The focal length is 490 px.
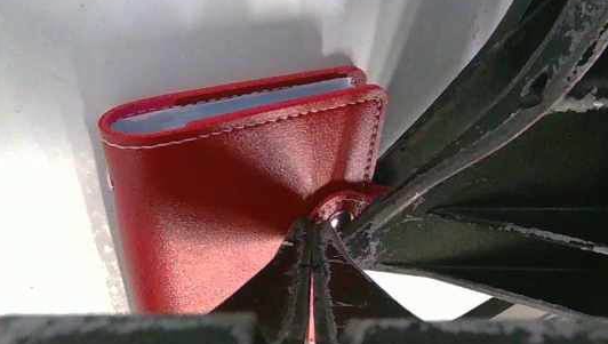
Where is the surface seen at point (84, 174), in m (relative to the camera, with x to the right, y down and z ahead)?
(-0.055, 0.001, 0.124)

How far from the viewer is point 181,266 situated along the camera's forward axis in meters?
0.14

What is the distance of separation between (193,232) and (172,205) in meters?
0.01

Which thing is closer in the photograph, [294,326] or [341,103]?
[294,326]

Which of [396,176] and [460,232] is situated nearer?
[460,232]

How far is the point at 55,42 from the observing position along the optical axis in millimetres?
105

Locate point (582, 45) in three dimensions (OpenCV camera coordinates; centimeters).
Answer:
(5.4, -2.5, 9.4)

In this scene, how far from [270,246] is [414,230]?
0.05 meters

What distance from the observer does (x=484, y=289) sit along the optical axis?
0.458ft

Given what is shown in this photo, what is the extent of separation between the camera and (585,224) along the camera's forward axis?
0.401 ft

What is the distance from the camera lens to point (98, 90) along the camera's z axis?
0.377 feet

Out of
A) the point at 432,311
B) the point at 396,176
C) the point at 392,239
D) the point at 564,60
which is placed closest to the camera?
the point at 564,60

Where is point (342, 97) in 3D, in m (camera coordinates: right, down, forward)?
(0.011, -0.021, 0.139)

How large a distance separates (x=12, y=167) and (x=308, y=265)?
72 mm

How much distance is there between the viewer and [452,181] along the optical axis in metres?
0.13

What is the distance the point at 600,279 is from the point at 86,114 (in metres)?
0.14

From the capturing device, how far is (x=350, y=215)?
160 millimetres

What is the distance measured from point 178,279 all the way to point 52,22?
79 millimetres

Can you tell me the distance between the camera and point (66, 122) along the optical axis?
0.12 meters

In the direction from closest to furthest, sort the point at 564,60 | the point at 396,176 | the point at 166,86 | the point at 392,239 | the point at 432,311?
the point at 564,60
the point at 166,86
the point at 392,239
the point at 396,176
the point at 432,311

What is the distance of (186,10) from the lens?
0.12 m

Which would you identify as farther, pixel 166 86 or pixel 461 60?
pixel 461 60

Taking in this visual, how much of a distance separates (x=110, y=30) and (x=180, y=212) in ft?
0.16
